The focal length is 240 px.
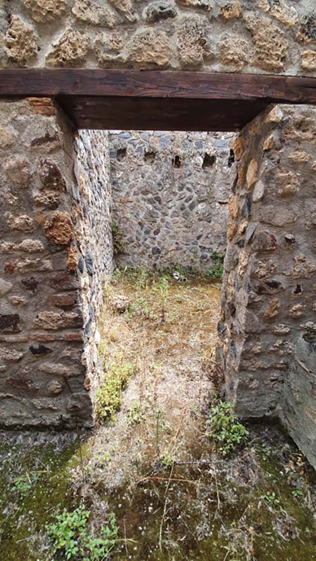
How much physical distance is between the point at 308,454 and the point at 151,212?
449 cm

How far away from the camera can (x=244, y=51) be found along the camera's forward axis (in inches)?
49.4

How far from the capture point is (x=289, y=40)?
127cm

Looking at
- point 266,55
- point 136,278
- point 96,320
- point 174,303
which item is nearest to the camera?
point 266,55

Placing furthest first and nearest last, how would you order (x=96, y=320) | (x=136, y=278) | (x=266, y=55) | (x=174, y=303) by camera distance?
(x=136, y=278), (x=174, y=303), (x=96, y=320), (x=266, y=55)

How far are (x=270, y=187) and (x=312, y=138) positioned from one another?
0.33 meters

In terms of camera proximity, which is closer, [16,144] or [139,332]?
[16,144]

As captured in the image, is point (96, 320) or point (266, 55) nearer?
point (266, 55)

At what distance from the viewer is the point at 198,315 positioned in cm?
366

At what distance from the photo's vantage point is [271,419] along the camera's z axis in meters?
1.87

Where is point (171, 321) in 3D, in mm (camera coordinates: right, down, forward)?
(201, 596, 3416)

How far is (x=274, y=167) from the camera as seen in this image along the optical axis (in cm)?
139

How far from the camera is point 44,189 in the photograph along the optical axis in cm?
137

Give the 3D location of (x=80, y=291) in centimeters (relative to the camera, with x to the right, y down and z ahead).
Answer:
(-52, 8, 161)

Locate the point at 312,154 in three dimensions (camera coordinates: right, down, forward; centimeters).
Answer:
(90, -74, 139)

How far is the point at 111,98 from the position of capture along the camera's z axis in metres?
1.26

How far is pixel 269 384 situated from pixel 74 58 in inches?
93.7

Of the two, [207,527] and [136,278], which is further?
[136,278]

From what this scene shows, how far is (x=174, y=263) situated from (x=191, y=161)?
2117 mm

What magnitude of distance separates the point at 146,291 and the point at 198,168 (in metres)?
2.78

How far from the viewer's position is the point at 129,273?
16.6ft

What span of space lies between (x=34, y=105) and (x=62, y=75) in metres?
0.21

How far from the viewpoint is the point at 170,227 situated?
513 cm
